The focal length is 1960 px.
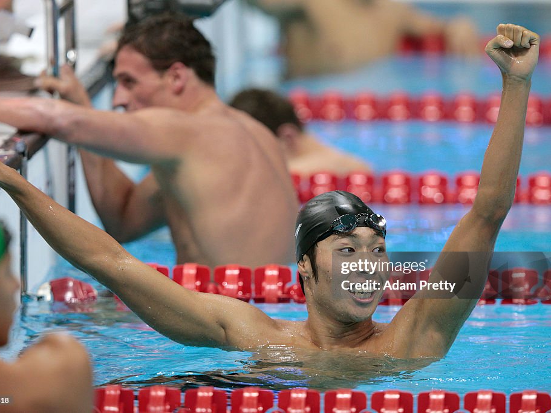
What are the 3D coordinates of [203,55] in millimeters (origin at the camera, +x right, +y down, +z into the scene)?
(-297, -625, 8117)

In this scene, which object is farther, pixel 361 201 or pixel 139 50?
pixel 139 50

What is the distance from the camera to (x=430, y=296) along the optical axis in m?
5.01

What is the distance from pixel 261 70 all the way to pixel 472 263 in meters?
15.7

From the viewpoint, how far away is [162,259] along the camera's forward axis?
366 inches

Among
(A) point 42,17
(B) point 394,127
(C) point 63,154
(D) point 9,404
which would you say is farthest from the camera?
(B) point 394,127

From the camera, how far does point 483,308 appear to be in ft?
24.4

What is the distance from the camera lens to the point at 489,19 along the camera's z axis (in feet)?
86.9

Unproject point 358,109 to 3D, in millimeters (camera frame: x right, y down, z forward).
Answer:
(680, -793, 16001)

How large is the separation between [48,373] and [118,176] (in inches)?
212

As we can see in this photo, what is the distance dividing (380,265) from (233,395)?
0.50m

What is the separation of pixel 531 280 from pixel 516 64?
2867mm

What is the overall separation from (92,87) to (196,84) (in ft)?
6.92

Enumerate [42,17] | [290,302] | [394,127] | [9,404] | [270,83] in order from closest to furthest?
[9,404] → [290,302] → [42,17] → [394,127] → [270,83]

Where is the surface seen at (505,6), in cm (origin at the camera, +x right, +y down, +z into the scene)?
(322, -279, 2744)

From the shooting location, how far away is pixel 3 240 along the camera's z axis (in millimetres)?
3099

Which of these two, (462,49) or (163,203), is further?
(462,49)

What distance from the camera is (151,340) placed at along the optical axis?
21.5 feet

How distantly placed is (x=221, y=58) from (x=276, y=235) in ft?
30.4

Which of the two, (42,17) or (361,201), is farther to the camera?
(42,17)

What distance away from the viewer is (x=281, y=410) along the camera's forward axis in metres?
5.02

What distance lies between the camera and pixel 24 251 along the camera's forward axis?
7131mm

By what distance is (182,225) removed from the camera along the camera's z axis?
7.75 meters
